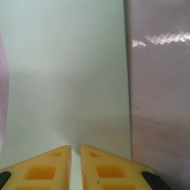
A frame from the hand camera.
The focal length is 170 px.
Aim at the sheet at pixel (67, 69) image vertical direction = up
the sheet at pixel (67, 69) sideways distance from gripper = left by 0.005 m
